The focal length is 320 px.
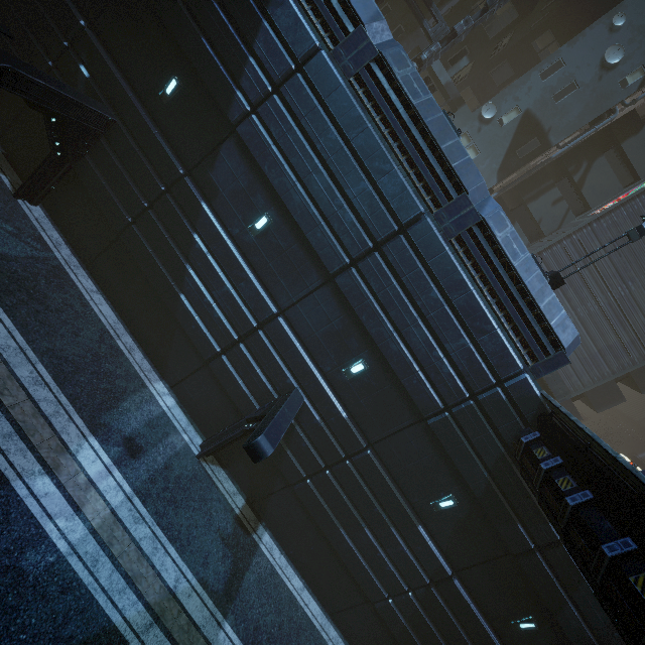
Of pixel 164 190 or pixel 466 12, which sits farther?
pixel 466 12

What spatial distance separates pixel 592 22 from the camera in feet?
65.9

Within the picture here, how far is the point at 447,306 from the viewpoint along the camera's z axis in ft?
34.6

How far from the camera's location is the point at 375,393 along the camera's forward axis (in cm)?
1173

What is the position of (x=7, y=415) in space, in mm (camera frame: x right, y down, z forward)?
(-8270, 2448, 8469)

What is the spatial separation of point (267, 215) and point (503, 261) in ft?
26.2

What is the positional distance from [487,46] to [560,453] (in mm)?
24402

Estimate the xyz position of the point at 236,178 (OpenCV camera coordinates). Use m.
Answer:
(-3.01, -5.02, 11.27)

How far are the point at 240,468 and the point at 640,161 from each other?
29.0 m

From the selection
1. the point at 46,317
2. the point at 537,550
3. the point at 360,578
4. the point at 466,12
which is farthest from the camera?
the point at 466,12

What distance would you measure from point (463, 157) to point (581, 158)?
16.7 metres

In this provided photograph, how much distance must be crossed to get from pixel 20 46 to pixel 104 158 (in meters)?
4.94

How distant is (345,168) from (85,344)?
35.3 feet

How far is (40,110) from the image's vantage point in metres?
9.86

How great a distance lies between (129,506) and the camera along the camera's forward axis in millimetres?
9734

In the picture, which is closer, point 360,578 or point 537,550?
point 537,550

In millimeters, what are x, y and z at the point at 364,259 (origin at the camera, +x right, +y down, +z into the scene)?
(1395, -2101, 10758)

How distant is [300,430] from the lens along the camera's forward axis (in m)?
12.5

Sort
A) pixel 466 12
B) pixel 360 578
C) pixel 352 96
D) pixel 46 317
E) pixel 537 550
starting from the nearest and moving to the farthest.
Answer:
1. pixel 352 96
2. pixel 46 317
3. pixel 537 550
4. pixel 360 578
5. pixel 466 12

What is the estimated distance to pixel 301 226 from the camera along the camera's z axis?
430 inches

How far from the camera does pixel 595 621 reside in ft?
37.7

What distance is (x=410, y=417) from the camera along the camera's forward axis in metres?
11.6

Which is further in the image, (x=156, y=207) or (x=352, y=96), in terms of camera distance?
(x=156, y=207)
